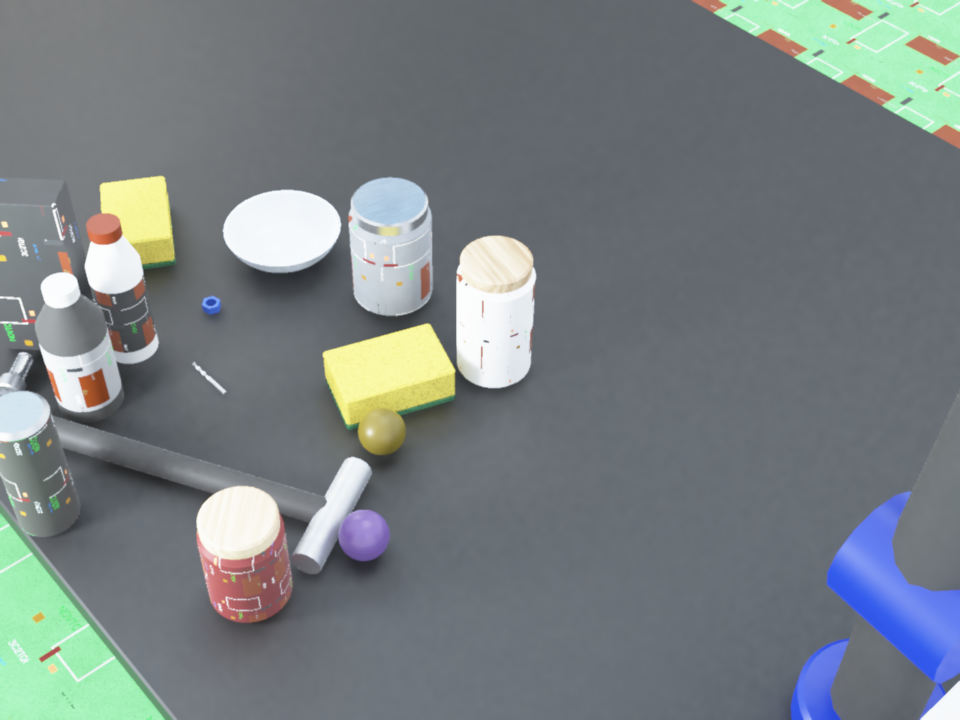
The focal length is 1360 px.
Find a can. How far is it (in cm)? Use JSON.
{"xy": [35, 466], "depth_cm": 110.0}
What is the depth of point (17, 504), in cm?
113.5
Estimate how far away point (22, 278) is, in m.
1.253
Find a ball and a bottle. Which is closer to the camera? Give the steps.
Ball: at (363, 535), depth ~ 112.6 cm
Bottle: at (120, 290), depth ~ 124.4 cm
Comparison: 112.6 < 124.4
Closer to the camera: ball
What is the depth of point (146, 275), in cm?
139.8
